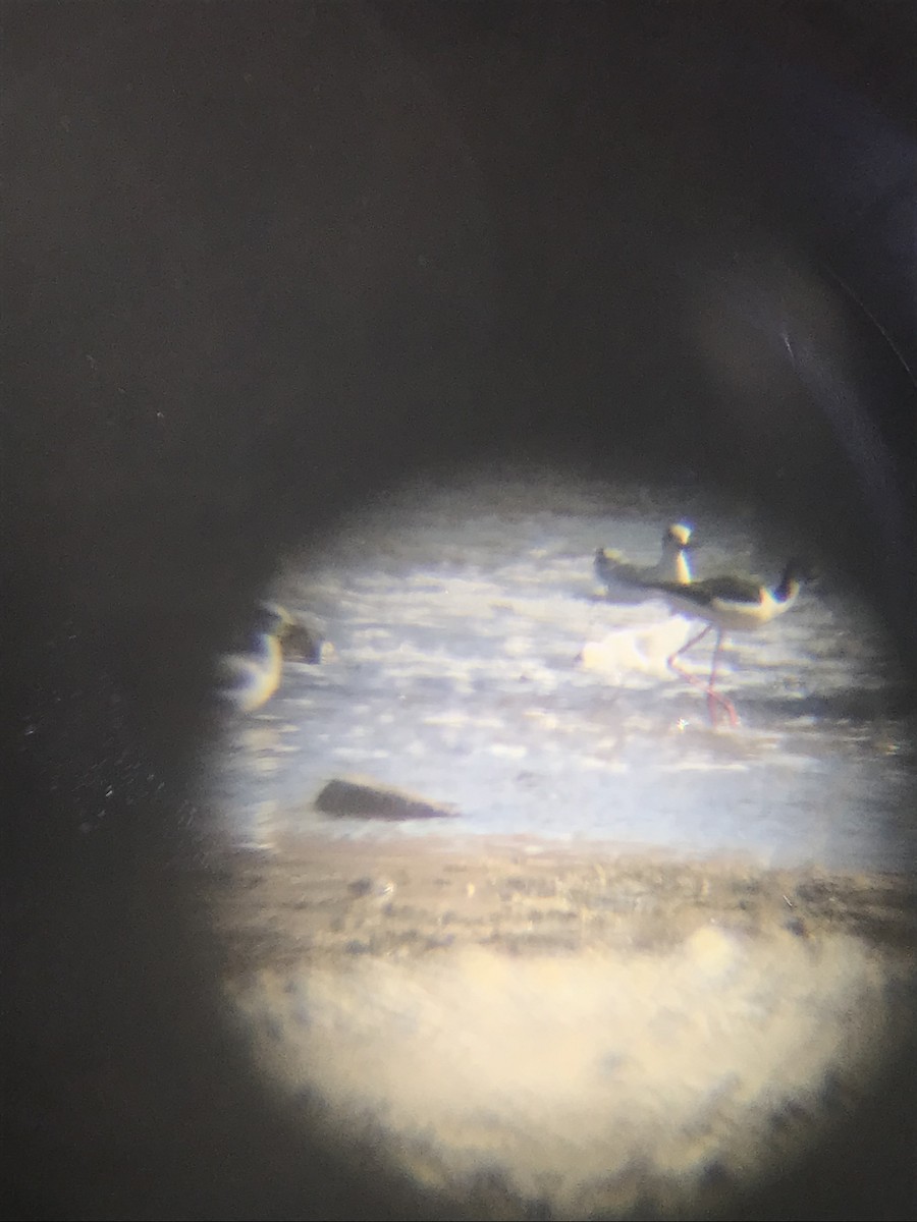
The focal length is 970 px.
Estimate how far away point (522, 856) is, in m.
1.683
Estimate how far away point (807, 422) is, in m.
1.718
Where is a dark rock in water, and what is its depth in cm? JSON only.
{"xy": [377, 800], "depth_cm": 167.9}
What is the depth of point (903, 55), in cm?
166.2
